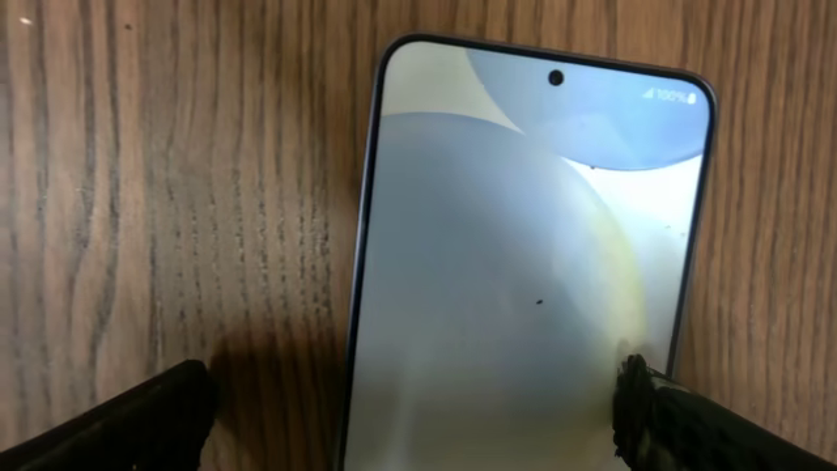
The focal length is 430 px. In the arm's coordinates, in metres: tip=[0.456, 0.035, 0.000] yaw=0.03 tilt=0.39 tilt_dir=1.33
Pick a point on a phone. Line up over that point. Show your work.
Phone: at (525, 262)
Going straight down, the gripper lands at: (411, 367)
Gap right in the image: about 0.027 m
Gap up in the image: about 0.027 m
Image right, in the arm's axes = (cos(yaw), sin(yaw)) = (cos(0.03), sin(0.03)) = (1.000, 0.030)
Image up, in the arm's axes = (-sin(yaw), cos(yaw)) = (-0.030, 1.000)
Move = gap right * image right + gap up * image up = 0.027 * (1.000, 0.030) + 0.027 * (-0.030, 1.000) = (0.026, 0.028) m
Goal = tip + move = (0.456, 0.035) + (0.026, 0.028) = (0.482, 0.063) m
Distance to move = sqrt(0.026^2 + 0.028^2) = 0.038 m
Already lined up (within 0.02 m)? 0.038 >= 0.02, so no
